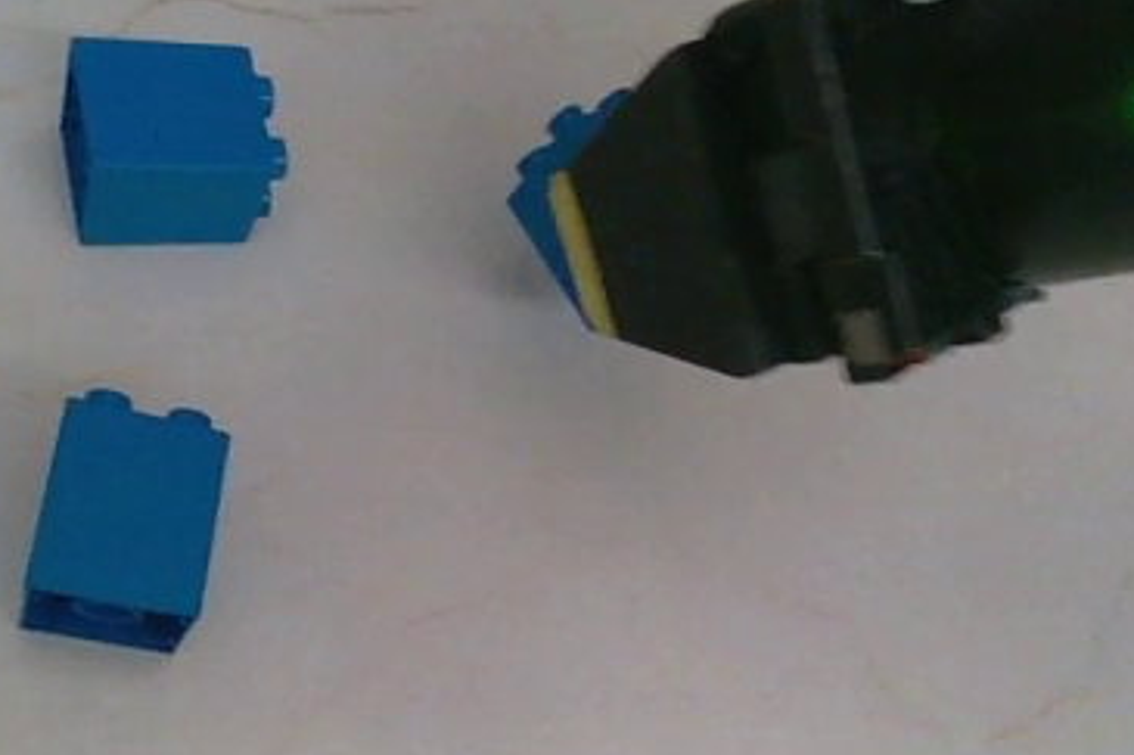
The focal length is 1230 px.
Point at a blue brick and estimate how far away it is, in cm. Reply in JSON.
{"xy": [122, 542], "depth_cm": 22.4}
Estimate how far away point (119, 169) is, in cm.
24.8
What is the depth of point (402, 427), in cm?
29.0
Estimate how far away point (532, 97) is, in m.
0.34
